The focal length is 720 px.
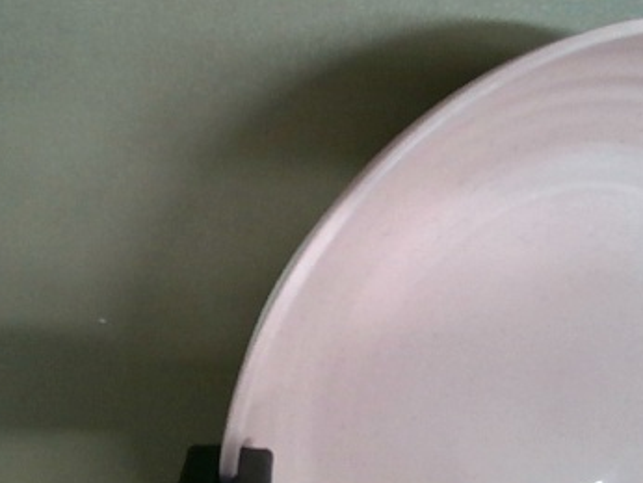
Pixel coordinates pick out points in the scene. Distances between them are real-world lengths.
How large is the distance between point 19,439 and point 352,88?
0.13 metres

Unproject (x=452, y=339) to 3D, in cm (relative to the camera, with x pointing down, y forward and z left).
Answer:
(2.5, 19.0, -3.4)

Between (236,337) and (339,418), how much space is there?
3.6 centimetres

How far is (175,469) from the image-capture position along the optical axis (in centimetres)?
20.7

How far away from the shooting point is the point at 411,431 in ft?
0.64

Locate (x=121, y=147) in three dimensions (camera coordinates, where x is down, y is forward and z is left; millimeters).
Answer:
(-23, 176, 50)

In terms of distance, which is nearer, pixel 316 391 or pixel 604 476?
pixel 316 391

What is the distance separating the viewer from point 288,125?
0.601ft

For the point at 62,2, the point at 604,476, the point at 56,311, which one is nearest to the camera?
the point at 62,2

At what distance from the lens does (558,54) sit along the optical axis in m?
0.15

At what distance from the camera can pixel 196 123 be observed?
179 millimetres

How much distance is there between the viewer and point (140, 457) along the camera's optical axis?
8.01 inches

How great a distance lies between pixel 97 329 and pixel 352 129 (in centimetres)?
8.6

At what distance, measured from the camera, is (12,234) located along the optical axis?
17.7 centimetres

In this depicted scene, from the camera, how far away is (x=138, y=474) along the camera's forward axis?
0.20 m

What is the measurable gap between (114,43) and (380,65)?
0.215 ft

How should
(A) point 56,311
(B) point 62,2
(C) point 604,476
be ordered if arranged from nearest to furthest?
(B) point 62,2 < (A) point 56,311 < (C) point 604,476

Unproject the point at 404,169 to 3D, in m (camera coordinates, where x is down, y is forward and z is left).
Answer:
(-0.015, 0.157, -0.018)

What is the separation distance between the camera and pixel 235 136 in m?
0.18

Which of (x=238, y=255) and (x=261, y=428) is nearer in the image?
(x=261, y=428)

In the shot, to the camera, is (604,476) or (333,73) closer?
(333,73)

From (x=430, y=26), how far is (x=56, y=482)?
0.16 meters
